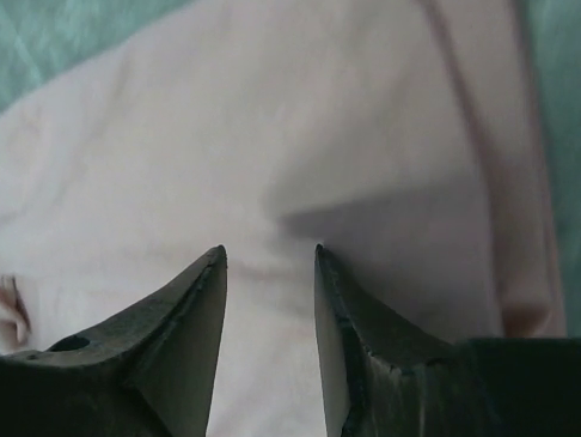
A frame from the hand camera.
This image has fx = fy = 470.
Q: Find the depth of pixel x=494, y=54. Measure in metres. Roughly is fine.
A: Close to 0.10m.
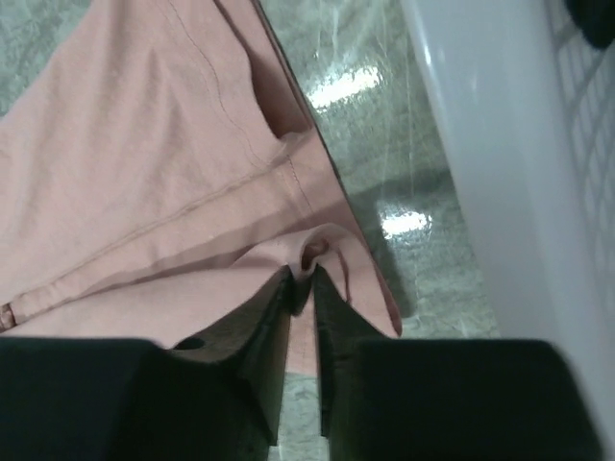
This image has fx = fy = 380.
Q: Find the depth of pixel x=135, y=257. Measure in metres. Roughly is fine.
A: Close to 0.26m.
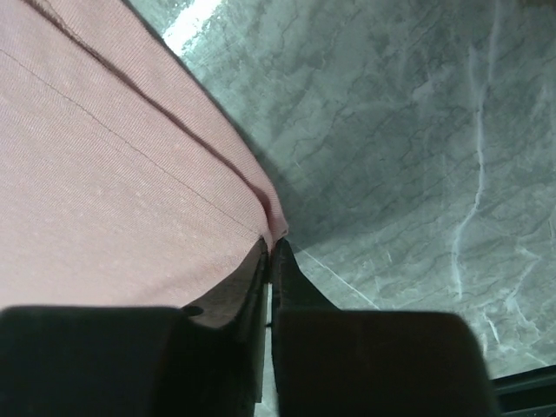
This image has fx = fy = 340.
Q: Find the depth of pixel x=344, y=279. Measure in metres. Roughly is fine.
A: Close to 0.16m.
